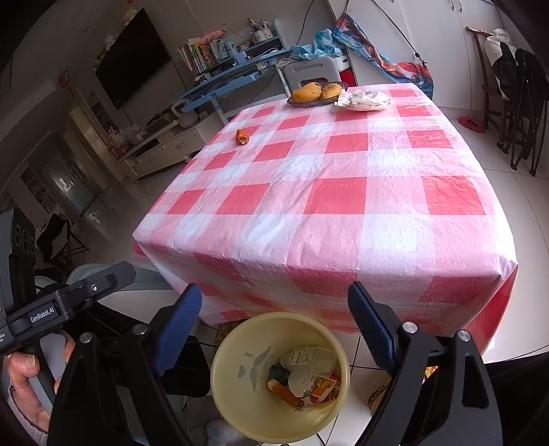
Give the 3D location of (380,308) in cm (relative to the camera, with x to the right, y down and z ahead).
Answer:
(4.8, 3.5, 8.3)

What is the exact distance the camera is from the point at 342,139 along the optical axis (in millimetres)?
259

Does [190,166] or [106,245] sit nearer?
[190,166]

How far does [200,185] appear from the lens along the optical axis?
0.322 metres

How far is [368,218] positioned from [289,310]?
0.658 ft

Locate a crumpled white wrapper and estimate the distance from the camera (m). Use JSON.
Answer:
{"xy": [364, 100], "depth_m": 0.271}

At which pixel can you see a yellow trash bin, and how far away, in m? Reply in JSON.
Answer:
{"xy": [240, 395], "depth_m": 0.296}

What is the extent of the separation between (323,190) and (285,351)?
403 mm

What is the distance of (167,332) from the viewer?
6.8 centimetres

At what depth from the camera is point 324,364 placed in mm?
331

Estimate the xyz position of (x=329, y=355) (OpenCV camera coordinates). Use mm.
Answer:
(104, 239, 343)

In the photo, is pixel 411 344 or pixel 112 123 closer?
pixel 411 344

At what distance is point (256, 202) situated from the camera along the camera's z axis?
0.764ft

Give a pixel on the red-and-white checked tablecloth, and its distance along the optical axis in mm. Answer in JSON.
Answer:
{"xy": [343, 196], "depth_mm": 186}

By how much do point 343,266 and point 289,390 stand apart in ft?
1.330

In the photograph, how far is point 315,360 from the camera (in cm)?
33.4

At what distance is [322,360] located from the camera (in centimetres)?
33.6

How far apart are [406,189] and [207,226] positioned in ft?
0.691

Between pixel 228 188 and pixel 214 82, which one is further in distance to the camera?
pixel 214 82

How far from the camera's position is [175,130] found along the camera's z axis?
1.544 m
